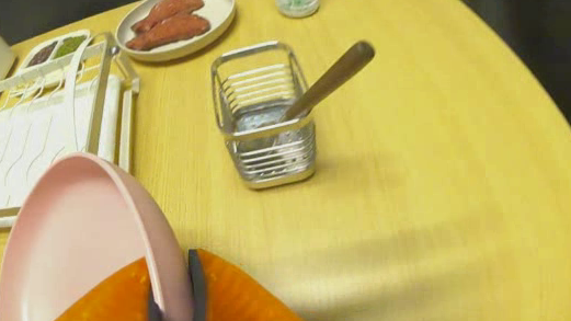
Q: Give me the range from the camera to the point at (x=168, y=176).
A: 35.8cm
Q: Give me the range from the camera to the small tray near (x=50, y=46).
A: 55.9cm
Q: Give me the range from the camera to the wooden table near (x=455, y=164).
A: 31.3cm
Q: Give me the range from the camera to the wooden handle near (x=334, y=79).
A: 21.7cm
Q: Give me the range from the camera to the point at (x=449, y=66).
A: 38.6cm
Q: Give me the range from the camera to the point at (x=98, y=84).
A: 33.7cm
